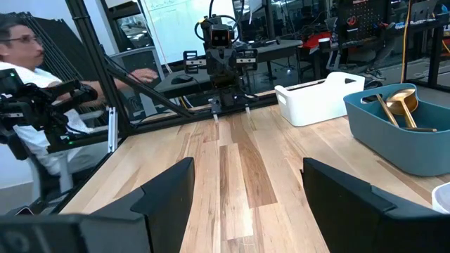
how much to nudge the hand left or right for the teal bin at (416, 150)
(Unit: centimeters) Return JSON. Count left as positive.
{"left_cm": -23.7}
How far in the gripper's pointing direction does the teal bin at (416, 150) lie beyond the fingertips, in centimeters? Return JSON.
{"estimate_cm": 17.4}
